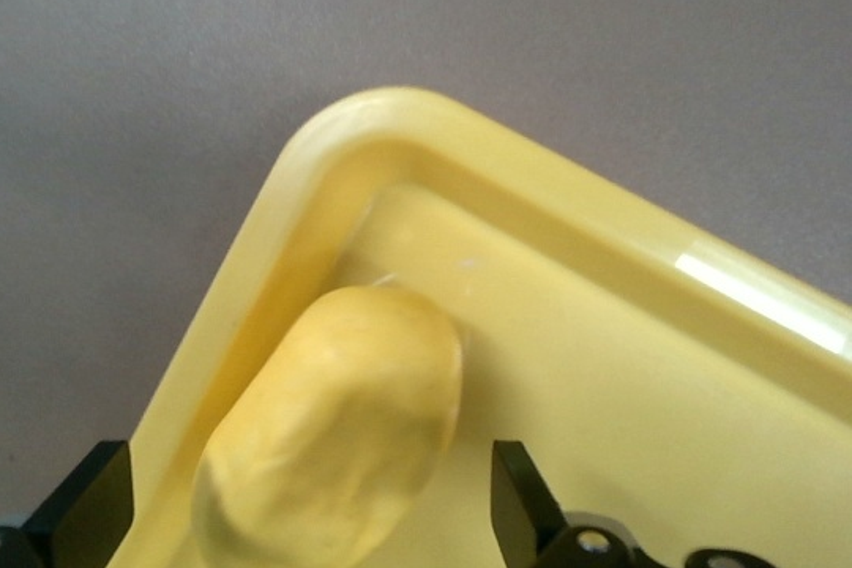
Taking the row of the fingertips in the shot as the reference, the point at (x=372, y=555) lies below it.
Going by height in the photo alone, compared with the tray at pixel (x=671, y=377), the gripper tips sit lower.
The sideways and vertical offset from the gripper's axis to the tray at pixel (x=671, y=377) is 4 in to the right and 1 in up.
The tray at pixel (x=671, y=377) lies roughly 4 in from the fingertips.
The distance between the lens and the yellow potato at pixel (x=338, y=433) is 6 in.
